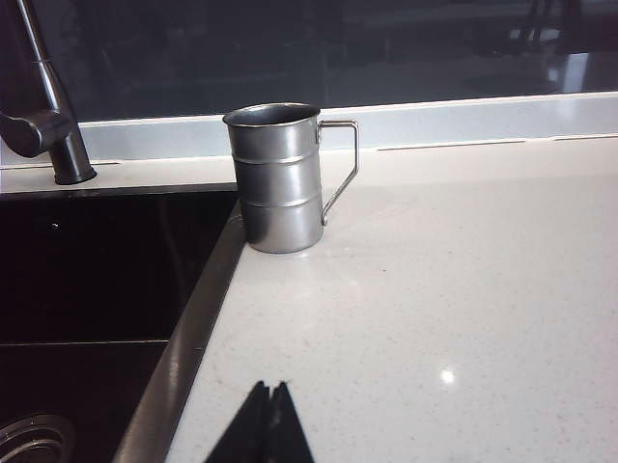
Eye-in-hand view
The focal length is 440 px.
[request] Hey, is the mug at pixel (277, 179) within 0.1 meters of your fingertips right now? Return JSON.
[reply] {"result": false}
